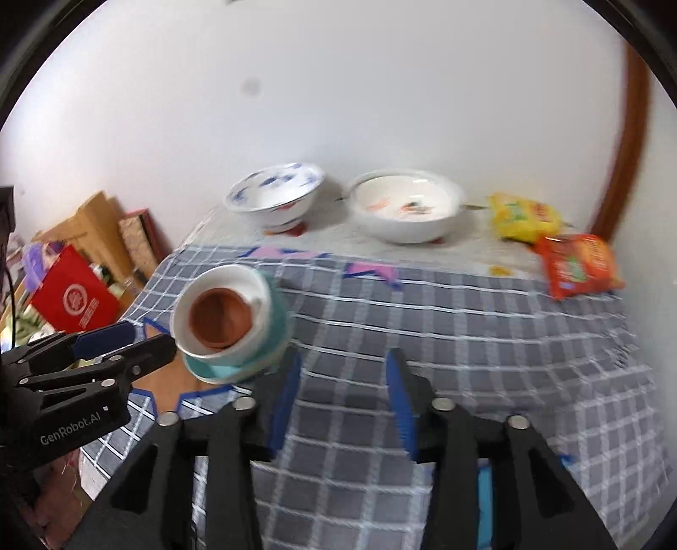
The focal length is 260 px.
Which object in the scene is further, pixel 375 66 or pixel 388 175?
pixel 388 175

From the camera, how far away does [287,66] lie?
0.345 meters

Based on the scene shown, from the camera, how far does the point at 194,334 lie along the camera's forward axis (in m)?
0.243

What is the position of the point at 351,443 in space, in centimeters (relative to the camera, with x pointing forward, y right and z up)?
(22.1, 0.8, -15.0)

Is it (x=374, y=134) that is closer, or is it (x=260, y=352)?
(x=260, y=352)

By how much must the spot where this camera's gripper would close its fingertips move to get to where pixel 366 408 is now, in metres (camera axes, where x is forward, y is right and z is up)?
(0.110, 0.021, -0.083)

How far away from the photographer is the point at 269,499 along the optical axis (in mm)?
181

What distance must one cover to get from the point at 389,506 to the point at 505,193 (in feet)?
1.734

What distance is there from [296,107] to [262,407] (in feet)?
1.686

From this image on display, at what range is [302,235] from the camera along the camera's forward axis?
0.452 meters

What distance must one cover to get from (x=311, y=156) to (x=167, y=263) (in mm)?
358

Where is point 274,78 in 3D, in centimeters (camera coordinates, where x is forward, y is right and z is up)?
(36.3, -13.1, 39.9)

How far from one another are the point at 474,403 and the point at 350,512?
0.541 feet

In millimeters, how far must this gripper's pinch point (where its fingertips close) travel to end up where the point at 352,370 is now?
155

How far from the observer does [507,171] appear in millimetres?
421

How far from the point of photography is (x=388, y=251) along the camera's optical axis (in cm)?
39.9

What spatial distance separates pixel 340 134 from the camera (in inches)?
17.39

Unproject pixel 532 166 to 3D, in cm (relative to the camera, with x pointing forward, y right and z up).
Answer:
(39.5, 39.4, 25.6)

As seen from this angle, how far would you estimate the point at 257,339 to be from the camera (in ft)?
0.807

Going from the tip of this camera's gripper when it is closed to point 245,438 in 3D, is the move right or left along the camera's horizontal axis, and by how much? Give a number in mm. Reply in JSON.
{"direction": "left", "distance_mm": 29}

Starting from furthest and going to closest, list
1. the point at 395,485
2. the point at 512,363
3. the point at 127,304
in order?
the point at 127,304 → the point at 512,363 → the point at 395,485

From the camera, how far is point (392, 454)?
8.25 inches

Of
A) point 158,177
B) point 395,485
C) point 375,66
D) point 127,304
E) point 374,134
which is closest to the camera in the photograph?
point 395,485

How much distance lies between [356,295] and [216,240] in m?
0.310

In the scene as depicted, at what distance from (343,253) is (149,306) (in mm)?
344

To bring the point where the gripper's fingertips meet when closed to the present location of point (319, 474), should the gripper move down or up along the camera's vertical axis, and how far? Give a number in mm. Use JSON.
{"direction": "down", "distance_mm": 140}

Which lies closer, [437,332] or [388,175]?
[437,332]
